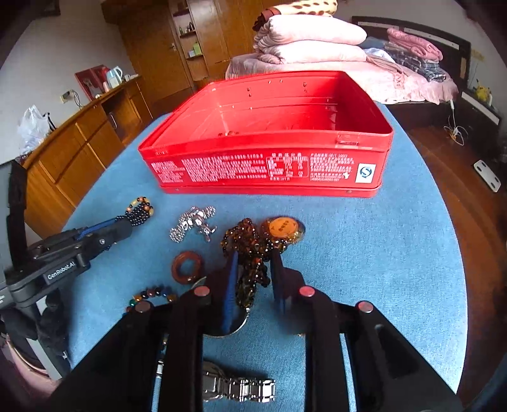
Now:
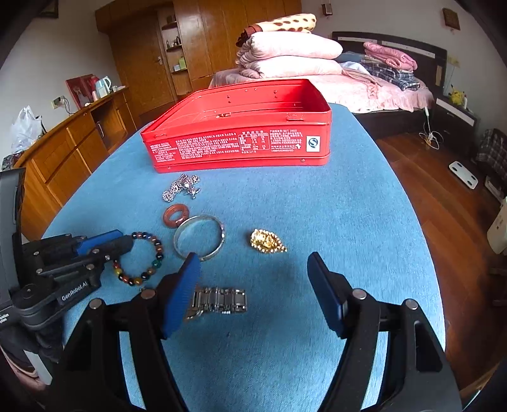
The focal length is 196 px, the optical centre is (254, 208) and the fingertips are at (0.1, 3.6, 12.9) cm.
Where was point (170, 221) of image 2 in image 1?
[180, 274]
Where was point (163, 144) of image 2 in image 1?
[166, 163]
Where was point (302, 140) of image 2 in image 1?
[352, 169]
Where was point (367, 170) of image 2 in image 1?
[421, 207]
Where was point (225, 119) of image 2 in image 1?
[247, 136]
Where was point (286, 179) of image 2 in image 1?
[329, 222]
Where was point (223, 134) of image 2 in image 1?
[245, 155]
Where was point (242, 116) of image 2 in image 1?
[273, 133]
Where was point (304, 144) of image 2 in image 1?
[354, 173]
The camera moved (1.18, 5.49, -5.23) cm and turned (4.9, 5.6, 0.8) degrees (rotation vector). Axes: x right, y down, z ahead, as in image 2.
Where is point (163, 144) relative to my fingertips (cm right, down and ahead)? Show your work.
In image 1: (166, 163)
Lens distortion: too large to triangulate
Estimated depth ≈ 22.8 cm
Right of the camera ≈ -12.0 cm
Down from the camera ≈ -8.3 cm
From the fingertips = (right, down, depth) - fingertips = (-12.0, -8.3, 22.8) - (0.1, 3.6, 12.9) = (-12.1, -11.9, 9.9) cm
Would the fingertips close on that exact spot? no
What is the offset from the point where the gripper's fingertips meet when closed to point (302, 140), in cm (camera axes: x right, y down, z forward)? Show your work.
In image 1: (352, 169)
Lens distortion: large, but it mostly cancels out here
With the camera's turn undone = (352, 169) rotated by (-4.9, -5.6, -0.8) degrees = (328, 186)
Shift in y = 186 - 140 = 46 px
Pixels from centre = 186 - 208 = -22 px
Depth = (focal length * move down - pixels from centre * move ahead) / shift = (196 * 5.49 - (-22) * (-5.23)) / 46 = (1076.04 - 115.06) / 46 = 960.98 / 46 = 20.9 cm
Right of the camera ≈ 5.6 cm
Down from the camera ≈ -7.7 cm
From the fingertips = (right, down, depth) - fingertips = (5.6, -7.7, 20.9) - (0.1, 3.6, 12.9) = (5.5, -11.3, 8.0) cm
Would the fingertips close on that exact spot? no
